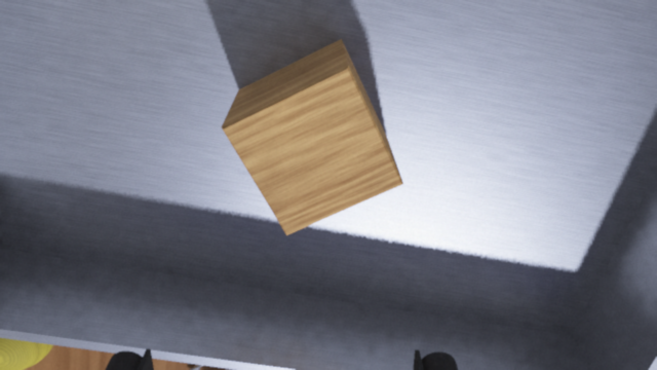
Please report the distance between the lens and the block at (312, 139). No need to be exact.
About 0.17 metres
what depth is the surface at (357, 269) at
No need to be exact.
About 0.25 metres
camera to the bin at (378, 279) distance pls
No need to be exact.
About 0.25 metres
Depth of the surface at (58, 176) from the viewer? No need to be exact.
About 0.23 metres
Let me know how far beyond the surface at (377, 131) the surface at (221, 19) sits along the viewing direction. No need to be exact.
About 0.03 metres
